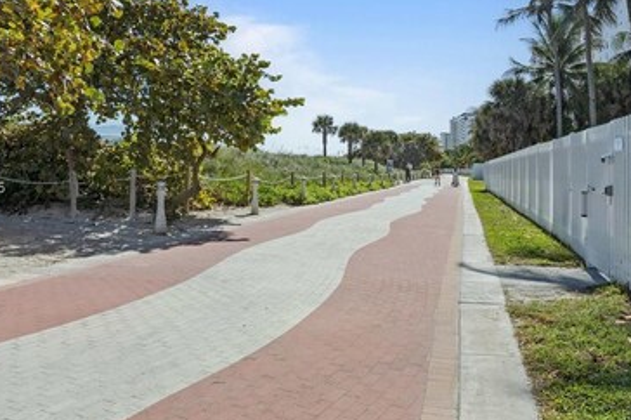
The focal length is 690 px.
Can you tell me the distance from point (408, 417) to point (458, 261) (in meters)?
7.12

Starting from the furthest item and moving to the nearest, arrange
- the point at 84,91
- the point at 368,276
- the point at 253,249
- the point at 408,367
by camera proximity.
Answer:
the point at 253,249 → the point at 368,276 → the point at 84,91 → the point at 408,367

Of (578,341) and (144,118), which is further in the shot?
(144,118)

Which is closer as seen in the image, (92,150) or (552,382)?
(552,382)

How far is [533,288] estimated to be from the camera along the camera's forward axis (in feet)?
28.4

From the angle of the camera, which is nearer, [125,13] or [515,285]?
[515,285]

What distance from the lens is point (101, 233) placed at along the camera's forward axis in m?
14.7

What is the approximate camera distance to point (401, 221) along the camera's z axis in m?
19.5

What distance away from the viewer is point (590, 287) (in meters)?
8.64

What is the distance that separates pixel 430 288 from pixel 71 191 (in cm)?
1083

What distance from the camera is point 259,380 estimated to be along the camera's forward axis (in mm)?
5171

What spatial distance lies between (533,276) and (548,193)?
24.3 ft

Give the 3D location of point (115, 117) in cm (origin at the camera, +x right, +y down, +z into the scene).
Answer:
(-477, -222, 1648)

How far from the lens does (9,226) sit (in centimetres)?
1516

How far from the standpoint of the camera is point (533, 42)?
157ft

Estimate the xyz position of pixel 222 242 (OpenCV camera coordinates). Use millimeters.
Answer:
(-1862, 640, 13940)

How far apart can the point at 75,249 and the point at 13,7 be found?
6.56 metres

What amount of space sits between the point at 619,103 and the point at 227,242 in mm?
39812

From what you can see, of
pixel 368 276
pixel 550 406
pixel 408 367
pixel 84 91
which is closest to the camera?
pixel 550 406

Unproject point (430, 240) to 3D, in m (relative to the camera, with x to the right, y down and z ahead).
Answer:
(2.47, 0.64, 14.62)

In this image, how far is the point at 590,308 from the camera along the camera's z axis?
7223 mm

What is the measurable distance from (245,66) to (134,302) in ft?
32.8

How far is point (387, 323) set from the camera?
7.07 m
